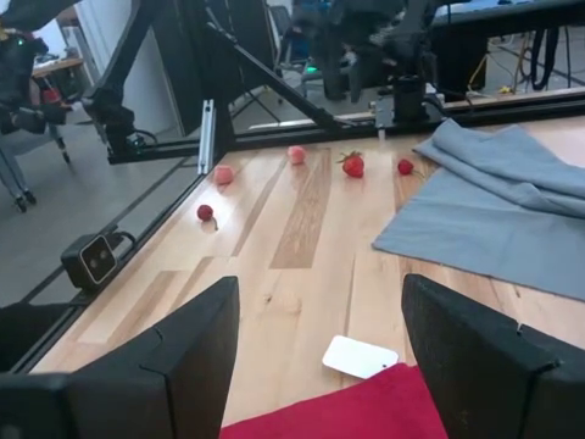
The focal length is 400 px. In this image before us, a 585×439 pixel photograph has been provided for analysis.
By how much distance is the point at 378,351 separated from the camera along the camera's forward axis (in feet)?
0.975

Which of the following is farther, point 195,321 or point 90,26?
point 90,26

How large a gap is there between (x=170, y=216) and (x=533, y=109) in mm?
633

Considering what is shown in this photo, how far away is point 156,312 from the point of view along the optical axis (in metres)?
0.385

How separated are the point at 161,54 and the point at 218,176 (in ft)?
11.153

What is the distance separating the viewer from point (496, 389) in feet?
0.219

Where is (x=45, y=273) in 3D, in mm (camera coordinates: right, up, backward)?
(-1389, -305, -2173)

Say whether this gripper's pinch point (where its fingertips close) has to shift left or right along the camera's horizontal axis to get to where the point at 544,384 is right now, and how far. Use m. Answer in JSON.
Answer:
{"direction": "right", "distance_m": 0.028}

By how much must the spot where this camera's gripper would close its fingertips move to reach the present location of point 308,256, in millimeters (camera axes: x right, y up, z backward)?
(9, -21, -320)

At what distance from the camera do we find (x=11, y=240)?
104.78 inches

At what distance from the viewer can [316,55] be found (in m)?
0.537

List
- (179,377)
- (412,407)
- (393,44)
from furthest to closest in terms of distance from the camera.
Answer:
(393,44) > (412,407) > (179,377)

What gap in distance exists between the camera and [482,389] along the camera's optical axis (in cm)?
7.1

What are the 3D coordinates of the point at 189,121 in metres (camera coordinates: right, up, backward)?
(-1.037, 0.985, -3.947)

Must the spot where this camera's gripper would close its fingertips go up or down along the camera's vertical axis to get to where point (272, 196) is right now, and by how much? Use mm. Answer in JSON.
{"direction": "up", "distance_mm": 52}

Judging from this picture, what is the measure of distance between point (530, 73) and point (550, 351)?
5.423 feet

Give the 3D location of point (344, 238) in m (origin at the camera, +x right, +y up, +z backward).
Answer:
(0.058, -0.021, -0.450)

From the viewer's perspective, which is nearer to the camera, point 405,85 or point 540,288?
point 540,288

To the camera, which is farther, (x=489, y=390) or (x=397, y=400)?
(x=397, y=400)

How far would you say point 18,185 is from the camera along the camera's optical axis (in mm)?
3206

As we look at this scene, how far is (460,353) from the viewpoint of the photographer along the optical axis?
0.254 ft

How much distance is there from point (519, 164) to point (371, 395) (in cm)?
40.2

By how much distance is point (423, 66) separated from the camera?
2.192ft

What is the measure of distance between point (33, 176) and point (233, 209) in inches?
168.52

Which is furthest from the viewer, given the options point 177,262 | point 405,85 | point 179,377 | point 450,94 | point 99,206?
point 99,206

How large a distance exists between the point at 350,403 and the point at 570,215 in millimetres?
308

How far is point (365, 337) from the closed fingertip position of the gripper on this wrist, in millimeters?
224
